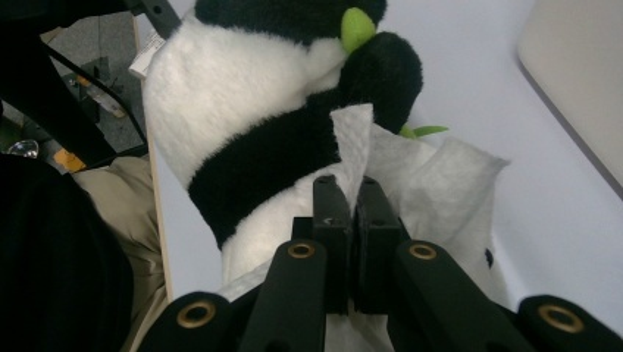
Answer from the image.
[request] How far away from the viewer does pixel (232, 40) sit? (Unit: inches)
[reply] 5.3in.
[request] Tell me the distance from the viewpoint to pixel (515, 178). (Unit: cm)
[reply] 22.4cm.
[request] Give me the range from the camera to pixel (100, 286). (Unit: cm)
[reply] 31.2cm.
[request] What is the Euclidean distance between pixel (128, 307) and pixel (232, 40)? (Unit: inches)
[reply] 12.4in.
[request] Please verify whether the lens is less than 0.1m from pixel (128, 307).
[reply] No.
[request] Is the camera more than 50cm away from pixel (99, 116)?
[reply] Yes.
